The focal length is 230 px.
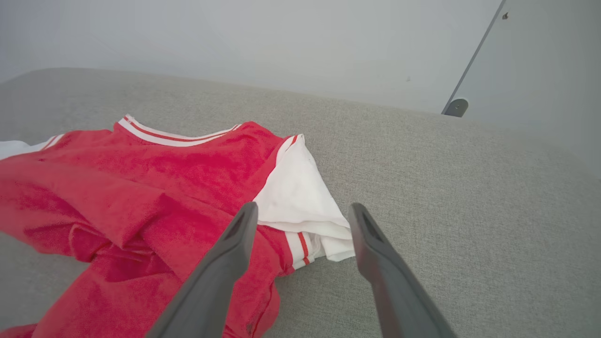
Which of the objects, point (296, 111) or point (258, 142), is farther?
point (296, 111)

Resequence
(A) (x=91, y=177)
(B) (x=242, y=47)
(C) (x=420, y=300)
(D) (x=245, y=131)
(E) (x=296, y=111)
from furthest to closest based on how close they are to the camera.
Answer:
(B) (x=242, y=47) → (E) (x=296, y=111) → (D) (x=245, y=131) → (A) (x=91, y=177) → (C) (x=420, y=300)

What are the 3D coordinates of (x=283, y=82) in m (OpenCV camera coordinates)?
(-0.039, -0.211, 0.576)

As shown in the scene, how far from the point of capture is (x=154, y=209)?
163mm

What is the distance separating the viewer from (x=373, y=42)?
468 mm

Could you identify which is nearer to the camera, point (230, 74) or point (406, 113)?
point (406, 113)

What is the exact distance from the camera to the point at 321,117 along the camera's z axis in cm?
33.6

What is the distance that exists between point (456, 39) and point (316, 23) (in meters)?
0.270

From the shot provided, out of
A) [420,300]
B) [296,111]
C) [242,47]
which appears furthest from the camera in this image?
[242,47]

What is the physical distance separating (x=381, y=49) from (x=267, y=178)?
40.3cm

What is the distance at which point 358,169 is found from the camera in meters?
0.268

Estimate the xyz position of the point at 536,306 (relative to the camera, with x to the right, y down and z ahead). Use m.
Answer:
(0.203, 0.119, 0.186)

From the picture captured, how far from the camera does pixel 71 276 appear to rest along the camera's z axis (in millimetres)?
197

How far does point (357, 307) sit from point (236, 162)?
0.178m

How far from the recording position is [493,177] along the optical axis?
0.898ft

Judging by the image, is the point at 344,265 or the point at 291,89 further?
the point at 291,89

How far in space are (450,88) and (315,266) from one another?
0.508 meters

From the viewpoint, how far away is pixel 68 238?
0.172m

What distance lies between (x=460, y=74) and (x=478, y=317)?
1.551 feet

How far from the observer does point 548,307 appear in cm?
18.6

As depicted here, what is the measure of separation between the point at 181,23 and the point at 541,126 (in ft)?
2.983

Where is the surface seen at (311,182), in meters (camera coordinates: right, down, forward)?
(0.011, 0.014, 0.224)

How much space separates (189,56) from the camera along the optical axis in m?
0.574
